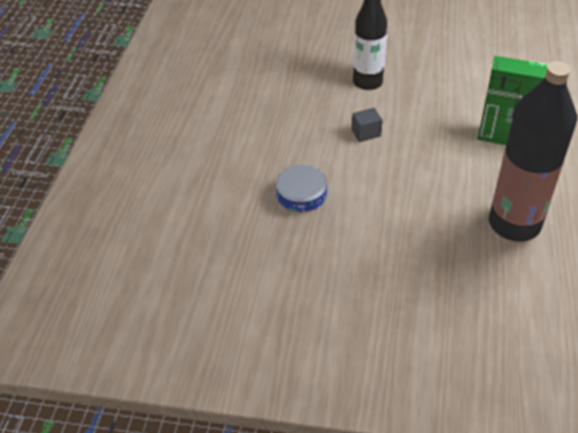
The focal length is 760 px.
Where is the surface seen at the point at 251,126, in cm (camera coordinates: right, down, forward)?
(-6.9, -16.5, 140.1)

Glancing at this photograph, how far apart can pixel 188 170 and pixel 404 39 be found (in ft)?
1.836

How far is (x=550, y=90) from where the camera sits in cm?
100.7

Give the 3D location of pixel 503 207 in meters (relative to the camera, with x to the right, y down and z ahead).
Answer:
(0.333, -0.015, 1.164)

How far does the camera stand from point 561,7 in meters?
1.634

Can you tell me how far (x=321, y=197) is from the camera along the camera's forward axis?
1.244 m

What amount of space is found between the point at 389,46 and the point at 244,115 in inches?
14.11

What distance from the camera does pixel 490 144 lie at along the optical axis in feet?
4.434

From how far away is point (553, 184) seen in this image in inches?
43.78

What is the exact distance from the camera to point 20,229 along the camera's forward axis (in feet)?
6.905

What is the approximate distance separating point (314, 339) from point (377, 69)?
0.580 meters

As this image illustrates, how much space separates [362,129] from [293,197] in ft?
0.676

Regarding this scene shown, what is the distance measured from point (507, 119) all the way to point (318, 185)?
35.7 cm

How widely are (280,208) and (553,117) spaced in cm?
46.4

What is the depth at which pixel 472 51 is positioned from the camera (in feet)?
5.037

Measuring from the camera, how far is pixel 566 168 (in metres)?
1.305

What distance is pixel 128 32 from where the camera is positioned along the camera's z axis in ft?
8.876

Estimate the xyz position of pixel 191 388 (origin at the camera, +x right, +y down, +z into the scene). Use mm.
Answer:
(-133, 234, 1049)
